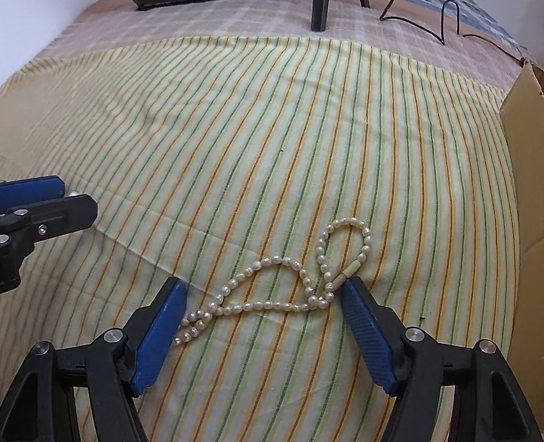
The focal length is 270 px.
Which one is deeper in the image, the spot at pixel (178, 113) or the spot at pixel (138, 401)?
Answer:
The spot at pixel (178, 113).
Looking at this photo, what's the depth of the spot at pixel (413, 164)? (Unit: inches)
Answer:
5.6 in.
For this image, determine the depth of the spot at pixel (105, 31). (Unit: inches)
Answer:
10.4 in.
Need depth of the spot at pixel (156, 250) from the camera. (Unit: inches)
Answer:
4.8 in.
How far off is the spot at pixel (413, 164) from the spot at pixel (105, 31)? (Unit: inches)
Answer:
16.6 in.
